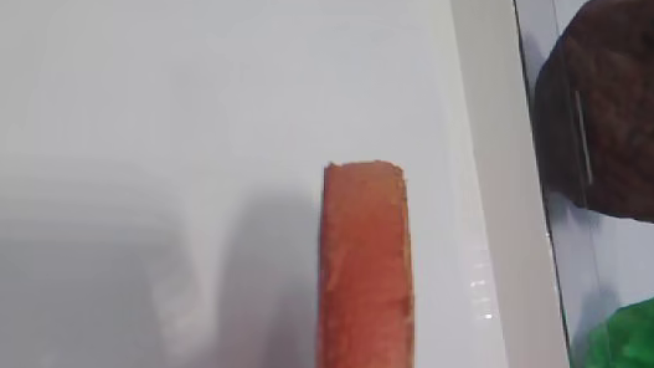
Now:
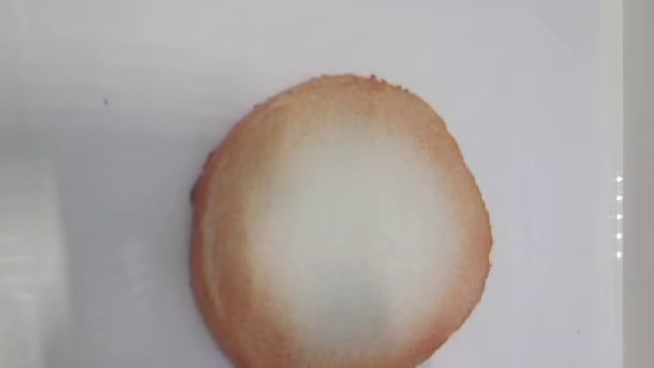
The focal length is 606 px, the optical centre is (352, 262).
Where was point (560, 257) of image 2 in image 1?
[441, 363]
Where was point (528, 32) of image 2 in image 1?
[376, 150]
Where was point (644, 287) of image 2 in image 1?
out of view
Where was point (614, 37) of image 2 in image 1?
[463, 145]
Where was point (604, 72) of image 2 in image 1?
[458, 178]
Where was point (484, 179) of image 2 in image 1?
hidden
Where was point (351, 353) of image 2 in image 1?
out of view
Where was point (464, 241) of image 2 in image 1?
hidden
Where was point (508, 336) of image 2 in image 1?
out of view
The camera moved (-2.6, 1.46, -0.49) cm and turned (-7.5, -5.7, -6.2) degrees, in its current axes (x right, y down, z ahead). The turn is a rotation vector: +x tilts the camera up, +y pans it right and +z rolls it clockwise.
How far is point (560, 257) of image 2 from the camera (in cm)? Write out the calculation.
Match in image 1: (441, 363)
Lens distortion: small
With the camera's turn undone = (441, 363) rotated by (7.5, 5.7, 6.2) degrees = (495, 296)
Disparity in x = 495 - 560 = -65 px
Pixels from centre = 495 - 352 = 143 px
Depth = (focal length * move right - pixels from centre * move ahead) / disparity = (606 * (-2.6) - 143 * (-0.49)) / (-65) = (-1575.6 - (-70.07)) / (-65) = -1505.53 / (-65) = 23.2 cm
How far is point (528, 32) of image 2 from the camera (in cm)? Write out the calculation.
Match in image 1: (376, 150)
Lens distortion: small
With the camera's turn undone = (376, 150) rotated by (7.5, 5.7, 6.2) degrees = (456, 71)
Disparity in x = 456 - 528 = -72 px
Pixels from centre = 456 - 352 = 104 px
Depth = (focal length * move right - pixels from centre * move ahead) / disparity = (606 * (-2.6) - 104 * (-0.49)) / (-72) = (-1575.6 - (-50.96)) / (-72) = -1524.64 / (-72) = 21.2 cm
